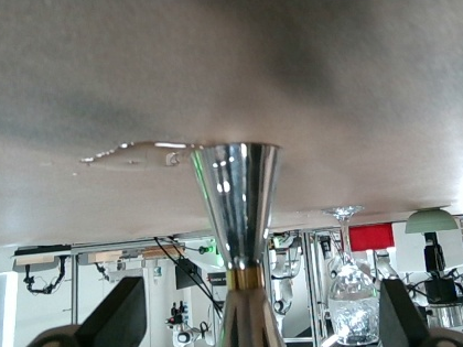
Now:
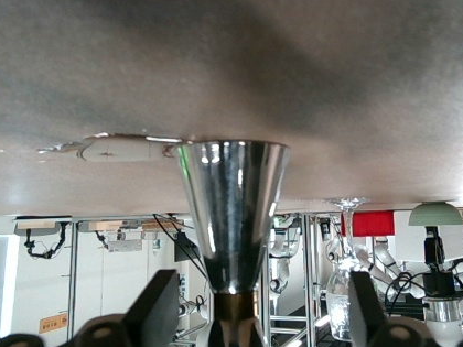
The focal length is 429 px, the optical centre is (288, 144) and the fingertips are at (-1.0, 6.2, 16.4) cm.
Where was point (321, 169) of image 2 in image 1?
[316, 173]
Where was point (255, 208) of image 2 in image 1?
[257, 198]
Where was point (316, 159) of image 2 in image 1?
[311, 161]
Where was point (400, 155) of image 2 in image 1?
[391, 153]
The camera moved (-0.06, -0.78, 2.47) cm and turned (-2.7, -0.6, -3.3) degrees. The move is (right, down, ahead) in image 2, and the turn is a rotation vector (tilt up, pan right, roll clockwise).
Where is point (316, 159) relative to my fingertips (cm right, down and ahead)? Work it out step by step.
Match in image 1: (311, 161)
Lens distortion: small
With the camera's turn undone = (311, 161) rotated by (2.7, 0.6, 3.3) degrees = (315, 142)
Parallax in y = 142 - 159 = -17 px
Pixels from centre = 142 - 144 = -2 px
Depth = (focal length * move down - pixels from centre * move ahead) / parallax = (429 * (-0.78) - (-2) * 2.47) / (-17) = (-334.62 - (-4.94)) / (-17) = -329.68 / (-17) = 19.4 cm
Right of the camera = (x - centre x) * depth / focal length = (316 - 288) * 19.4 / 429 = 1.3 cm
Down from the camera = (y - centre y) * depth / focal length = (159 - 144) * 19.4 / 429 = 0.7 cm
Offset = (right, down, depth) - fingertips = (1.3, 0.7, 19.4) - (-1.0, 6.2, 16.4) = (2.3, -5.5, 3.0) cm
Between the fingers? no
